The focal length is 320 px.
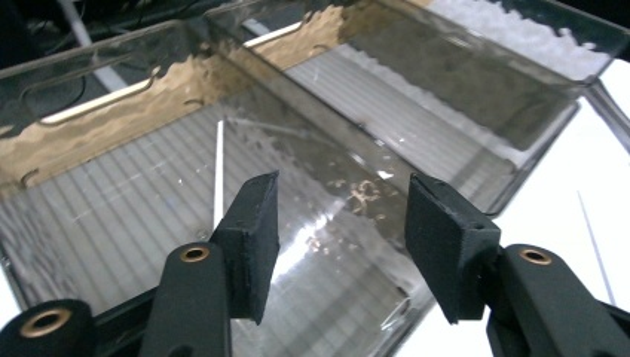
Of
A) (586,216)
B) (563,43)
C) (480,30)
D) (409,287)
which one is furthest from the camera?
(480,30)

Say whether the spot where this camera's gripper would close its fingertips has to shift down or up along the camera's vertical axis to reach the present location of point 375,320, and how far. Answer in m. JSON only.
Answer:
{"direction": "down", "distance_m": 0.082}

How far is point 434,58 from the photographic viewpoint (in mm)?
301

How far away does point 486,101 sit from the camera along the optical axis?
0.939 ft

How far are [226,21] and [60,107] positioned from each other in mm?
145

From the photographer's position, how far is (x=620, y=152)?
0.32 m

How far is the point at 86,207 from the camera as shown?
0.748 feet

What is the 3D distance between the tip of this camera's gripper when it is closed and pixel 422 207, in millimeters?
31

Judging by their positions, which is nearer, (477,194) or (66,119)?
(66,119)

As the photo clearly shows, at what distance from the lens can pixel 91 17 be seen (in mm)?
1525

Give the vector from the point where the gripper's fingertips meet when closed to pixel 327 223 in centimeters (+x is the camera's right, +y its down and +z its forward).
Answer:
(0.0, 2.7, 12.4)

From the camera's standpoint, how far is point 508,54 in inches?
10.43

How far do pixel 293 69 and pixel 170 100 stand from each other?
0.448 feet

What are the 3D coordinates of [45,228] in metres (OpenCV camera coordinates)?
(-0.182, 0.034, 0.216)

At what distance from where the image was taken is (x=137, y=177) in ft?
0.81

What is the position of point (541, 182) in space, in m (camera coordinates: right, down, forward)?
(0.205, 0.004, 0.287)

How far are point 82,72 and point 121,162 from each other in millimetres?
70

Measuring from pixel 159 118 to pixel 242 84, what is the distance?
0.329ft

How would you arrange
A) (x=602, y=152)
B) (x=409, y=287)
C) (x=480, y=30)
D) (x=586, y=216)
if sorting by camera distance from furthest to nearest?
(x=480, y=30)
(x=602, y=152)
(x=586, y=216)
(x=409, y=287)

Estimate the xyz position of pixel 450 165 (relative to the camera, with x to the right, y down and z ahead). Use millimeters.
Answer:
(123, -11, 287)

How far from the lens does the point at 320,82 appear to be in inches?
13.52

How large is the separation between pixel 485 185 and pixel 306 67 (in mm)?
219

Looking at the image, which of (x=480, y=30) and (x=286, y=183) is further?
(x=480, y=30)

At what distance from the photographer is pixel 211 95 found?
0.967 ft

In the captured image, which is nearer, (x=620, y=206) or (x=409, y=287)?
(x=409, y=287)

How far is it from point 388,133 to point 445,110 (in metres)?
0.07

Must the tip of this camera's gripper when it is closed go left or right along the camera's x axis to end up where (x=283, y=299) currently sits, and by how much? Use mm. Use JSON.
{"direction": "left", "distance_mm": 30}
